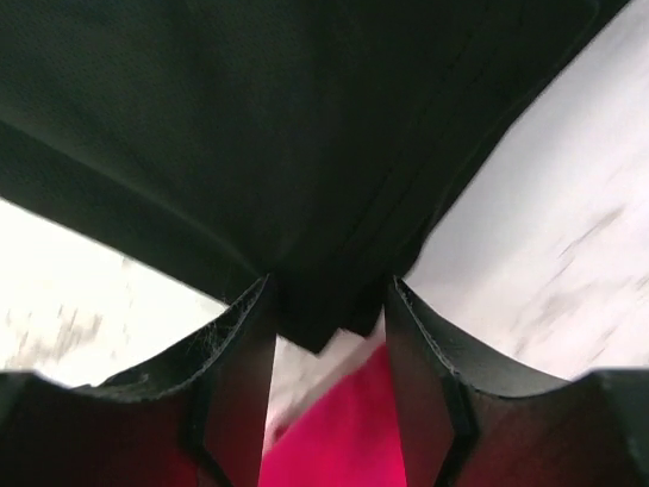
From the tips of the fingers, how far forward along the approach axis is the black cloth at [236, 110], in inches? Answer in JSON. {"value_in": 1.0}
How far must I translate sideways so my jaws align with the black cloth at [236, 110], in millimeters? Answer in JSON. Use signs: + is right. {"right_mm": -25}
